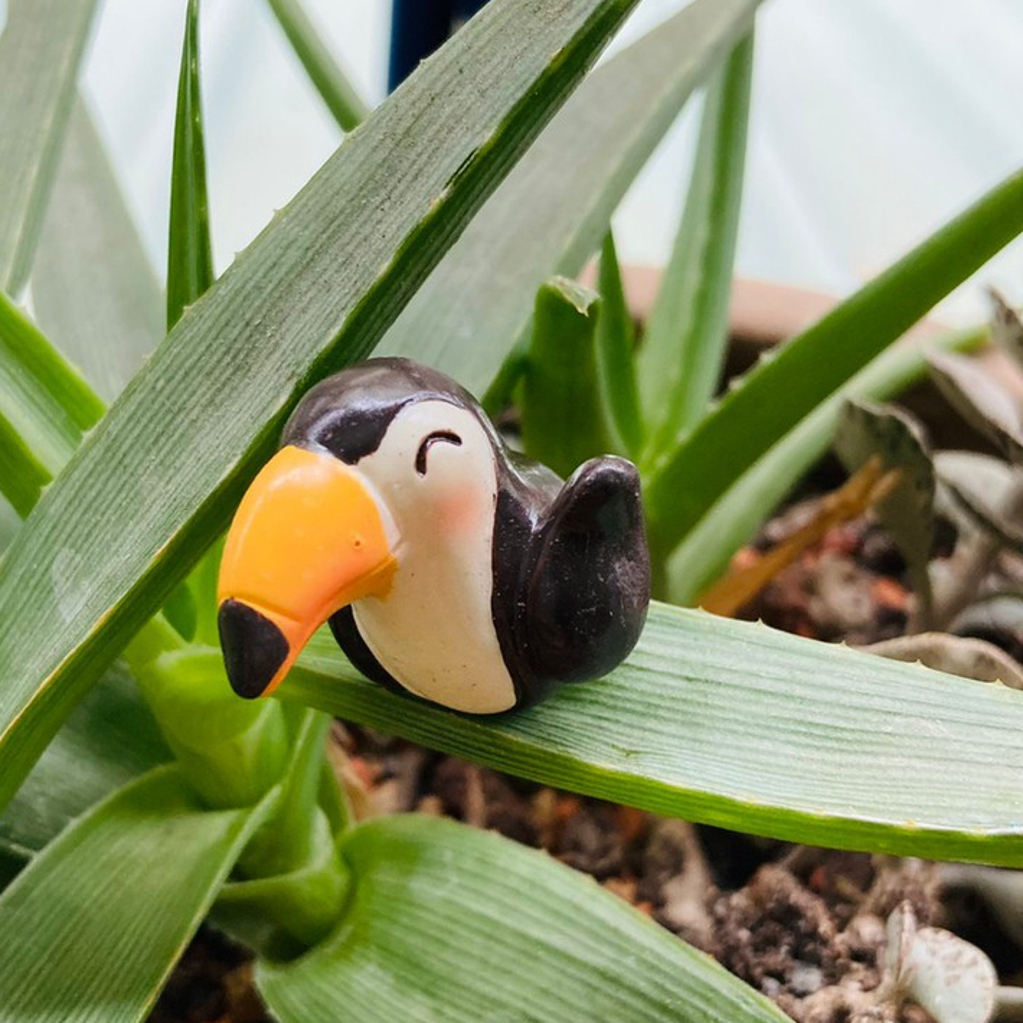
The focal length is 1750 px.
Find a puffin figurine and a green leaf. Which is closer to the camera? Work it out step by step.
Puffin figurine: pixel (430, 549), depth ~ 11.7 cm
Green leaf: pixel (699, 264), depth ~ 19.7 cm
Compare the depths: 11.7 < 19.7
Closer to the camera: puffin figurine
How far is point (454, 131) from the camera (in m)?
0.119
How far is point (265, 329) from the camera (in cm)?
12.2
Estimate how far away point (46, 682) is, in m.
0.117
